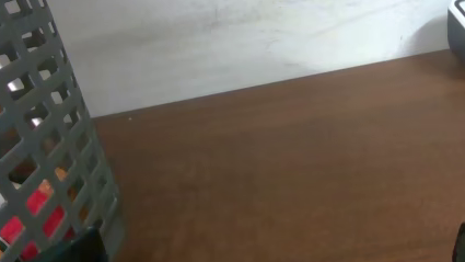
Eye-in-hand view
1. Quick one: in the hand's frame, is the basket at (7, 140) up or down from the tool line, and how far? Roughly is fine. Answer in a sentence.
The up/down offset of the basket at (7, 140) from the tool axis, in the gripper's frame, is 4 centimeters down.
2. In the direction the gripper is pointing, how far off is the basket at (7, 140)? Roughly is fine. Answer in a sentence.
In the gripper's forward direction, the gap from the tips to the basket at (7, 140) measures 13 centimeters.
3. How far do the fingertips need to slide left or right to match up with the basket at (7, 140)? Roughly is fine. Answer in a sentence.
To be in line with the basket at (7, 140), the fingertips should slide 18 centimeters left.
